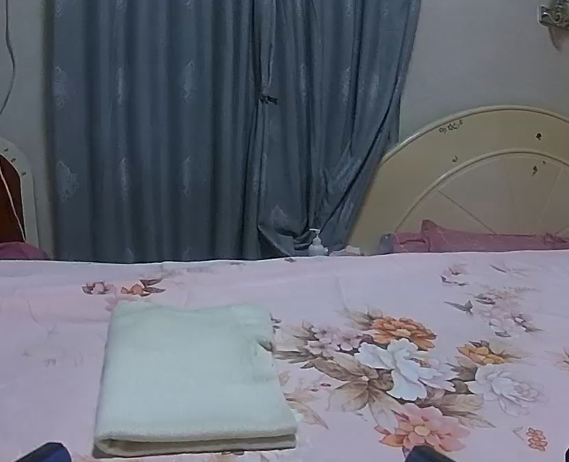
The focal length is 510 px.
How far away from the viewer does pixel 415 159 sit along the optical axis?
1.996 m

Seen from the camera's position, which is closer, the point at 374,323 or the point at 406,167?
the point at 374,323

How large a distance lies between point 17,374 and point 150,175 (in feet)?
4.496

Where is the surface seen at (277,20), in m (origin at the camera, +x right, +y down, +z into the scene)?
(-0.012, -0.778, 1.764)

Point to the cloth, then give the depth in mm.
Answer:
[193,380], 494 mm

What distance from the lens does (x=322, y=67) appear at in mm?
1840

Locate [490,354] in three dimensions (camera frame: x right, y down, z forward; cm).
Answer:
(26.5, 14.7, 60.0)

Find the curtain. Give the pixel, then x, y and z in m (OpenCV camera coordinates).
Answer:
(239, 54), at (-0.147, -0.638, 1.753)

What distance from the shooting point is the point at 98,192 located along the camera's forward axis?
176.9 centimetres

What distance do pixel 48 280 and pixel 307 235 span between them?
1300 mm

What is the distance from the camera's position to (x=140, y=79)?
5.608ft

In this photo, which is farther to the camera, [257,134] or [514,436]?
[257,134]

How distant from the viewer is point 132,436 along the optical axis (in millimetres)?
396

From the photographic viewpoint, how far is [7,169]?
1.710 m

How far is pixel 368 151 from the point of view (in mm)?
1920

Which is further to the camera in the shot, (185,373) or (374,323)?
(374,323)

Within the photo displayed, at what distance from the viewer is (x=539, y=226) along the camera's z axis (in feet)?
7.087

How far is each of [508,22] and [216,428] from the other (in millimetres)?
2164

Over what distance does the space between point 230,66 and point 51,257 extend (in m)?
0.975
